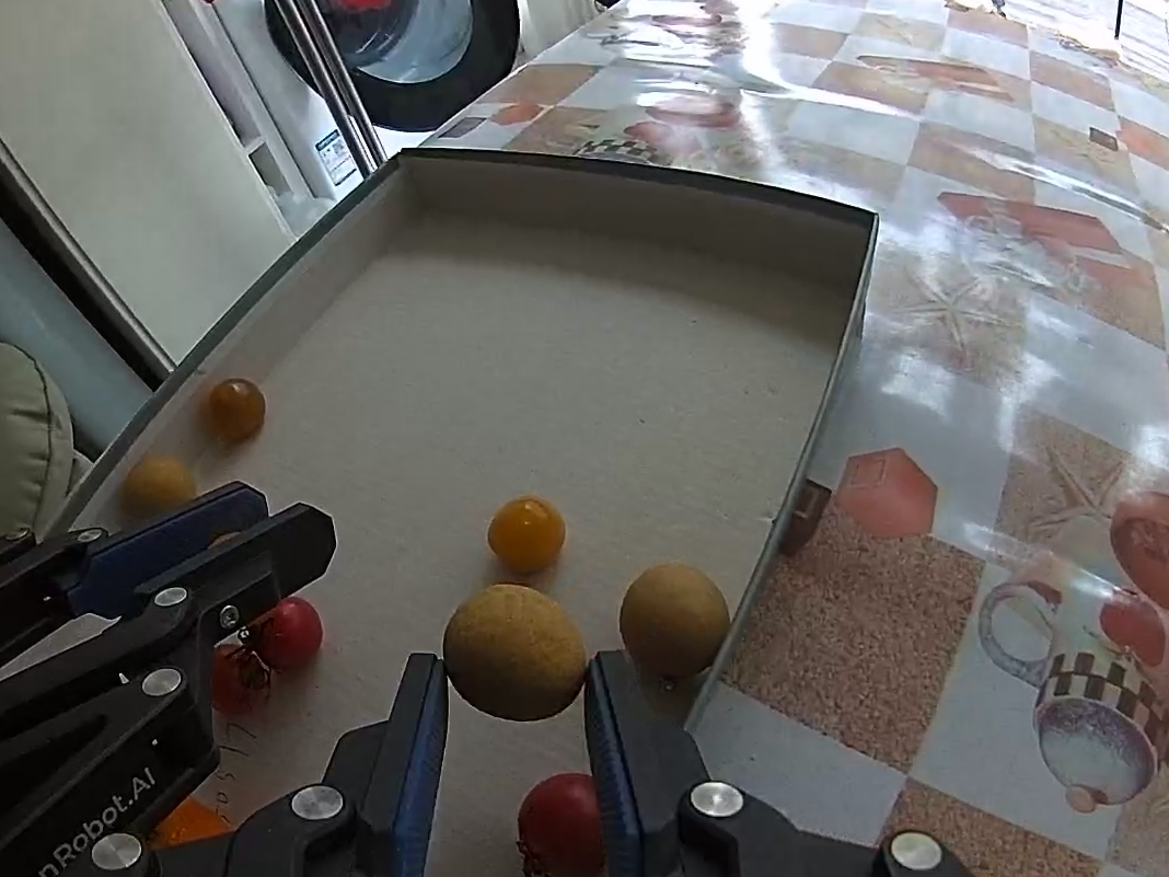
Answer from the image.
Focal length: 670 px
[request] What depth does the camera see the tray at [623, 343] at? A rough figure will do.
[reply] approximately 22 centimeters
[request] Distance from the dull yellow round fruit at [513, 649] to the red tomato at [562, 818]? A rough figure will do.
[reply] approximately 4 centimeters
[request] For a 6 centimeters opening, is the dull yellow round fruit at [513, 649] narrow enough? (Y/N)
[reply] Y
